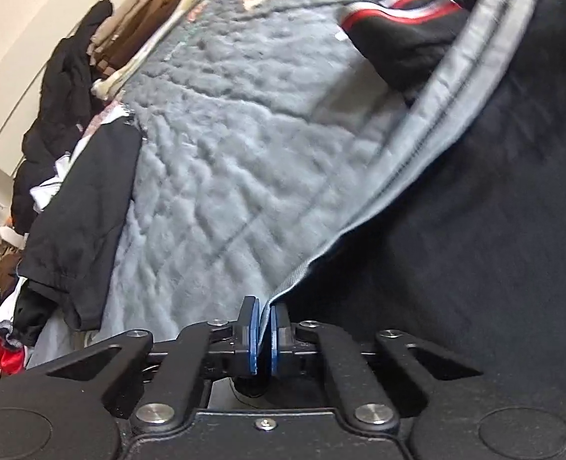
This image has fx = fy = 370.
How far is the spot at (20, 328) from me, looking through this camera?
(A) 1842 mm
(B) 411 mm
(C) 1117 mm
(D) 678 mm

B

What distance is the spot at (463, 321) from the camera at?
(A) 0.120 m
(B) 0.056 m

A

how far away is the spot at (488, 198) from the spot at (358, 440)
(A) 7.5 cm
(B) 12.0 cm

B

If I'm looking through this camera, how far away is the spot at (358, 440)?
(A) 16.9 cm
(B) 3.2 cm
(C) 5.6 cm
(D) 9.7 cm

C

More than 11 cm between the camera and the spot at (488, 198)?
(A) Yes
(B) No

A

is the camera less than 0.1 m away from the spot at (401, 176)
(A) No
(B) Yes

A

